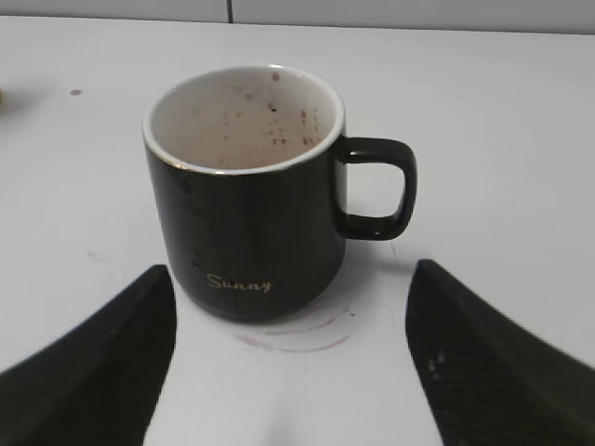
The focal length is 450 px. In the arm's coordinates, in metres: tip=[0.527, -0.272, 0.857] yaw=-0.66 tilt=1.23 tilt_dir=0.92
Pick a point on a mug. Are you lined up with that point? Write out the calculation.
Mug: at (246, 203)
Where the gripper would land if lowered vertically: (300, 425)
Gap right in the picture ~ -0.017 m
Gap up in the picture ~ 0.048 m
Picture right, in the arm's axes = (cos(yaw), sin(yaw)) = (cos(-0.66), sin(-0.66)) = (0.790, -0.613)
Picture up, in the arm's axes = (-sin(yaw), cos(yaw)) = (0.613, 0.790)
Move = gap right * picture right + gap up * picture up = -0.017 * (0.790, -0.613) + 0.048 * (0.613, 0.790) = (0.016, 0.048) m
Goal = tip + move = (0.527, -0.272) + (0.016, 0.048) = (0.543, -0.224) m
Length of the move = sqrt(0.016**2 + 0.048**2) = 0.051 m
Lined up (within 0.02 m)? 0.051 >= 0.02, so no
